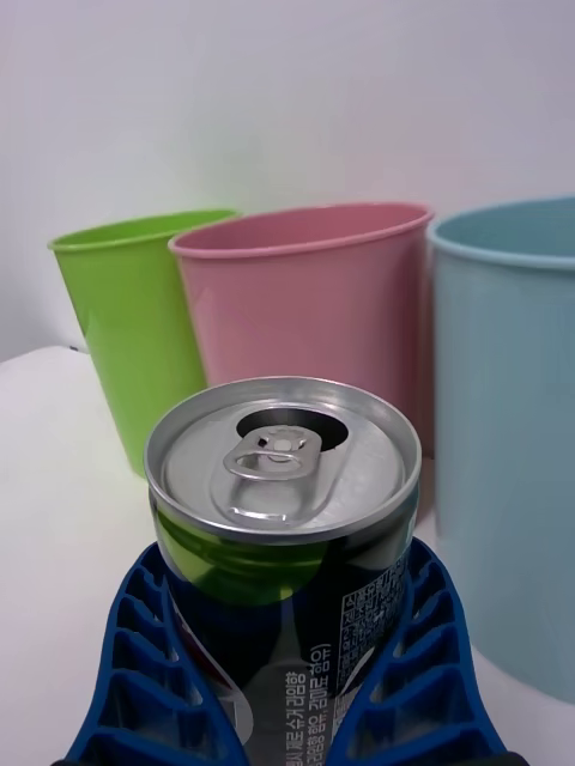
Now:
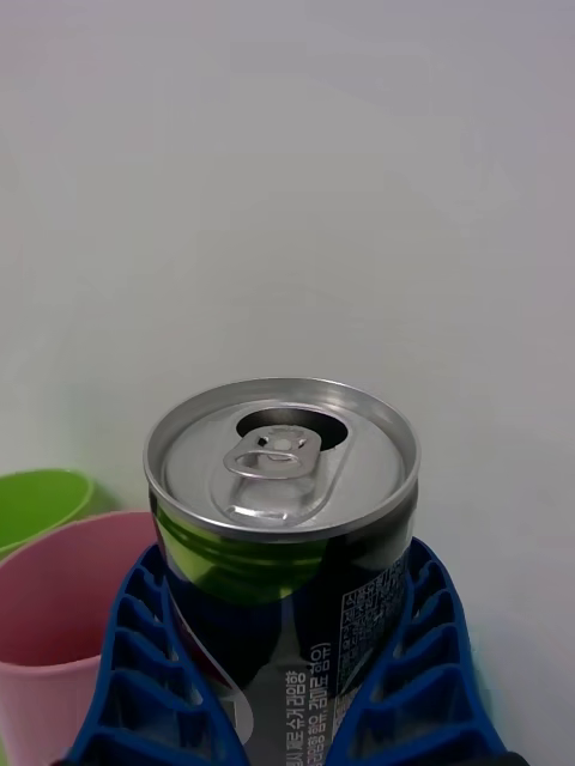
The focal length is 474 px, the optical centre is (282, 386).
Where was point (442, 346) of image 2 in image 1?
out of view
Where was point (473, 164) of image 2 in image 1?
out of view
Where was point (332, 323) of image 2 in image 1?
out of view
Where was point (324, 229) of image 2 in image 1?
out of view
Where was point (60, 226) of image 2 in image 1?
out of view
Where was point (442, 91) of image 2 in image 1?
out of view
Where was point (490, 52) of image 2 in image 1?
out of view
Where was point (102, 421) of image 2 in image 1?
[247, 130]
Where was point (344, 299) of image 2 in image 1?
out of view
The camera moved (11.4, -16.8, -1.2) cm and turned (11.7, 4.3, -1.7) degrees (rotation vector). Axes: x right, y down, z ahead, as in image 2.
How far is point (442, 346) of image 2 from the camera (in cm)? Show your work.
Same point in image 1: out of view, so can't triangulate
Depth by eye: about 24.9 cm
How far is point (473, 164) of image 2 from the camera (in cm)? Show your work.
Same point in image 1: out of view, so can't triangulate
Depth by eye: about 22.8 cm
